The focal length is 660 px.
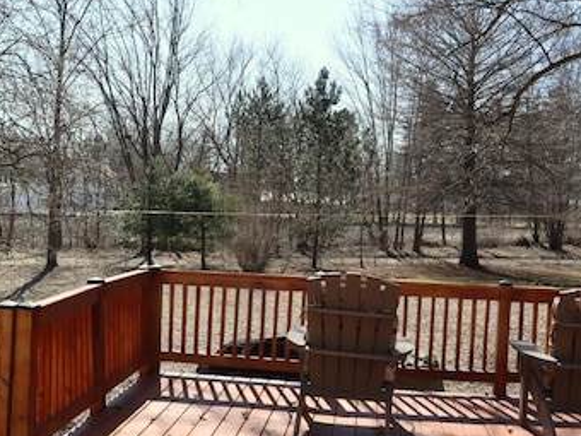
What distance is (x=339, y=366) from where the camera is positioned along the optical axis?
364 cm

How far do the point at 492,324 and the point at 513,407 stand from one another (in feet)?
21.9

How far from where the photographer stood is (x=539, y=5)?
7877 mm

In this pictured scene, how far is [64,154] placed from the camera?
427 inches

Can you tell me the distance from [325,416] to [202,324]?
221 inches

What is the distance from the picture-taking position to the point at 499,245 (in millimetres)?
21993

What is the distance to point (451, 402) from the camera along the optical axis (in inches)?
176

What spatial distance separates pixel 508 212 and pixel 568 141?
2.44 meters

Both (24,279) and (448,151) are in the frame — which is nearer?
(24,279)

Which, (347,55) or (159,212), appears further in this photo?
(347,55)

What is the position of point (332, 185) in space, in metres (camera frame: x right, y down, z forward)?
(1.04, -0.82, 17.00)

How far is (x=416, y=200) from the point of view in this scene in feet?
60.4

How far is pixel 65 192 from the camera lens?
13.8m

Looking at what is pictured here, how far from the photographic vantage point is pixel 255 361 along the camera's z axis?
4744mm

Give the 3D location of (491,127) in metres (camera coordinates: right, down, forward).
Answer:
(2.42, -1.10, 8.30)

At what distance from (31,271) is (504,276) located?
35.7ft

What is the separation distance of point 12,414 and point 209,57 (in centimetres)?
2081

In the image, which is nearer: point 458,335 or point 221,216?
point 458,335

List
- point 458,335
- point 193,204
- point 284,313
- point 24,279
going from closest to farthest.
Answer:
point 458,335
point 284,313
point 24,279
point 193,204

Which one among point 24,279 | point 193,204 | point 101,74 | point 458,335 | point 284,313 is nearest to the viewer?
point 458,335

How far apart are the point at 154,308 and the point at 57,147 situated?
6.16 meters

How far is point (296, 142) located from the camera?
20.0m

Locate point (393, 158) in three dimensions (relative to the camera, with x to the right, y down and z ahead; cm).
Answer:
(326, -190, 2152)
